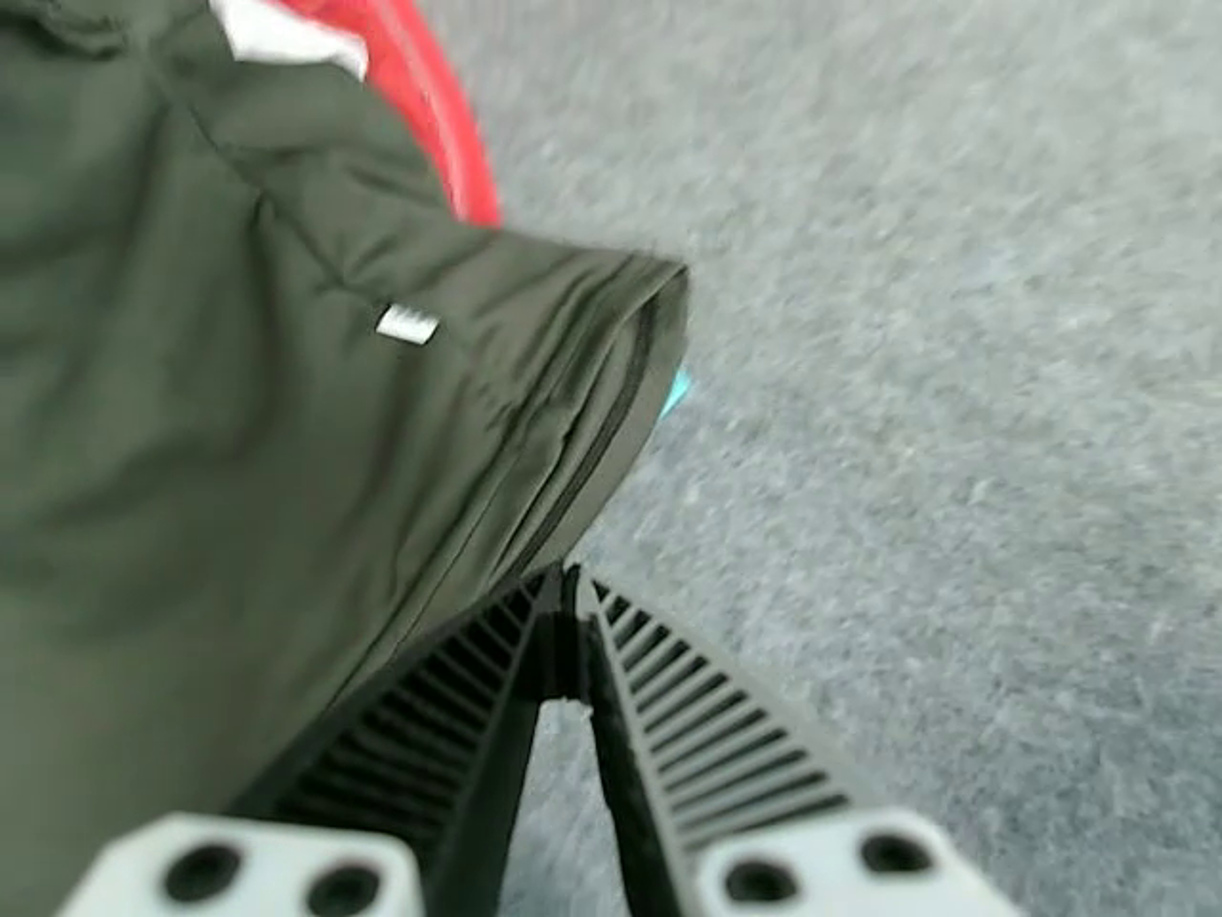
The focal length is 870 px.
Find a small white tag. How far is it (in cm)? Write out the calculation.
Location: (405, 323)
Opposite edges: (382, 316), (433, 332)
Apparent span = √((433 − 382)² + (332 − 316)²) = 53 px
True span ≈ 1.7 cm
Distance from the camera = focal length × true span / apparent span = 870 × 1.7 / 53 = 27.9 cm
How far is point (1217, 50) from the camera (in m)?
0.305
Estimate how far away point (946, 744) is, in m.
0.237
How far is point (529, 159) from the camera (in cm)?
30.2
